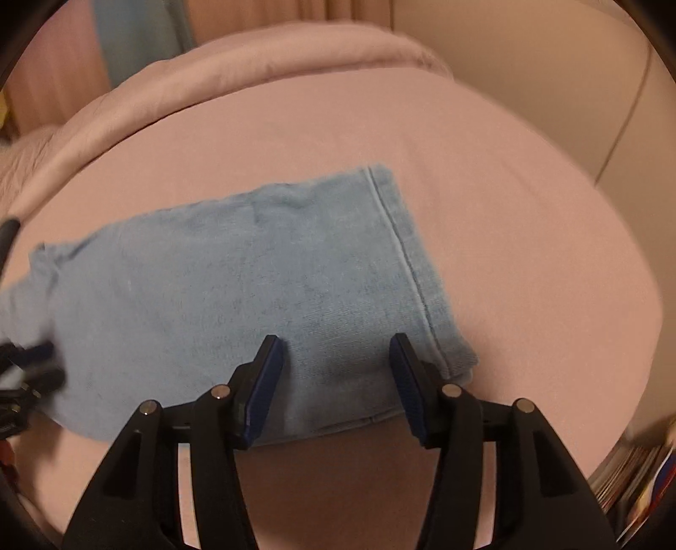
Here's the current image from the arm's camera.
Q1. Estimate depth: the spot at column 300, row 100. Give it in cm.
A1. 28.9cm.

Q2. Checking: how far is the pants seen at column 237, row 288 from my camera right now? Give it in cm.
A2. 13.8cm.

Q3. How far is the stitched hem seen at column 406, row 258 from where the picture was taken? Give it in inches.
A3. 5.5in.

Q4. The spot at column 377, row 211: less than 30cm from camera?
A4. Yes.

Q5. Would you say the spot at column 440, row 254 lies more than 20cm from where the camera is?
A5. No.

